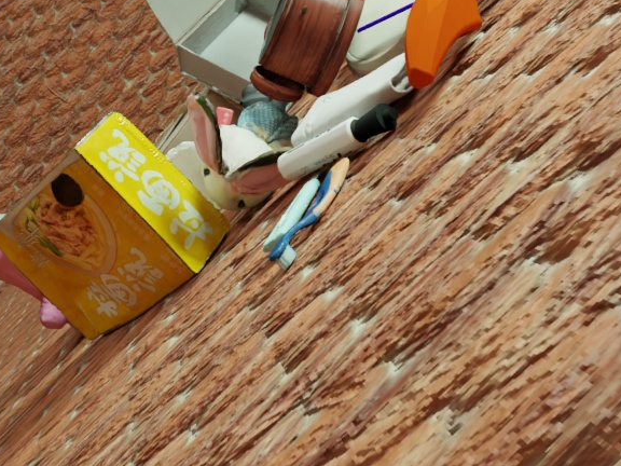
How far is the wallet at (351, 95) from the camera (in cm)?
84.4
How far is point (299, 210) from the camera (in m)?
0.720
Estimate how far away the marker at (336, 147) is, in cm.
80.0
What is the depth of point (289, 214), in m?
0.770
